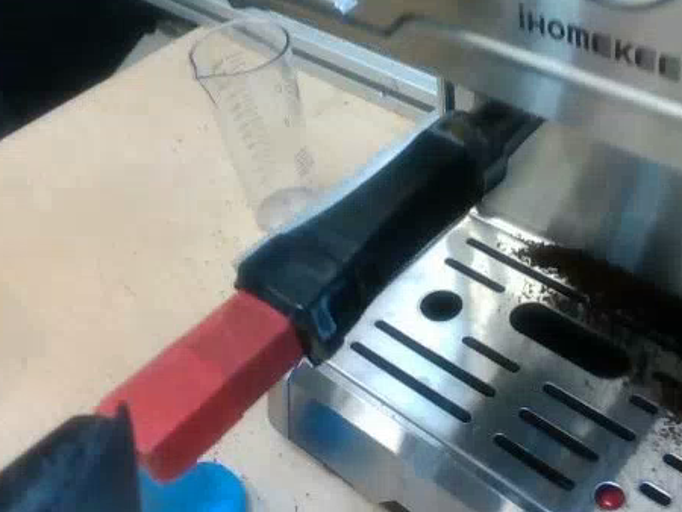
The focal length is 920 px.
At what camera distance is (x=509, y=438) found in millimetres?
352

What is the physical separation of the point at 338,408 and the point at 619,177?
0.147 meters

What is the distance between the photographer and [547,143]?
0.382 meters

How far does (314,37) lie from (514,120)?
399 mm

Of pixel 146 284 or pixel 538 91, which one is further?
pixel 146 284

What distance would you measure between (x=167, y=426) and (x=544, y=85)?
0.390ft

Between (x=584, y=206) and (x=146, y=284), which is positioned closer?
(x=584, y=206)

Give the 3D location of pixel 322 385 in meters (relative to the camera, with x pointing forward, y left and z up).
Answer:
(0.389, 0.008, -0.055)

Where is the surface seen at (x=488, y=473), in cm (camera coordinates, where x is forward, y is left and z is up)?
(34.3, -5.5, -8.2)

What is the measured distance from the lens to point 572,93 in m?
0.206

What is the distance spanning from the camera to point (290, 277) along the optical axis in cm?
24.6

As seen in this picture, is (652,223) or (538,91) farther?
(652,223)

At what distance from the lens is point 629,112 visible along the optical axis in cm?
19.7

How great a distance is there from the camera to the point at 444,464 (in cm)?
35.1

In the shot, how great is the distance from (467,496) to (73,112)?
1.508ft

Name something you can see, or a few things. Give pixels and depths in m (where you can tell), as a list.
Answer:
- measuring glass (258, 124)
- drip tray (513, 397): 0.366 m
- tabletop (43, 276): 0.557 m
- holder (376, 231): 0.257 m
- espresso machine (619, 64): 0.192 m

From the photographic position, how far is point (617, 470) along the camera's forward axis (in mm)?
334

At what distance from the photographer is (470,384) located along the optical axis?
1.238ft
